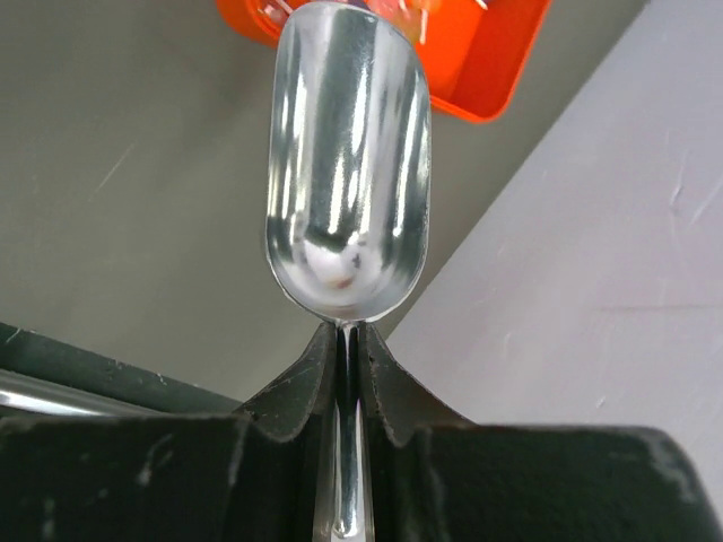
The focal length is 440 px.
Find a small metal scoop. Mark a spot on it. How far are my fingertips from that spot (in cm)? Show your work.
Where the fingertips would meet: pixel (350, 335), depth: about 14.9 cm
Small metal scoop: pixel (347, 213), depth: about 12.8 cm
Ahead = object depth - fingertip depth = 12.8 - 14.9 = -2.1 cm
Right of the fingertips: about 0.0 cm
Down from the fingertips: about -3.8 cm
Distance = sqrt(ahead^2 + right^2 + down^2) = sqrt((-2.1)^2 + 0.0^2 + (-3.8)^2) = 4.3 cm
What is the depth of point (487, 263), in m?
0.438
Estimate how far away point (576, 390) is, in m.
0.340
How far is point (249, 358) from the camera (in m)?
0.352
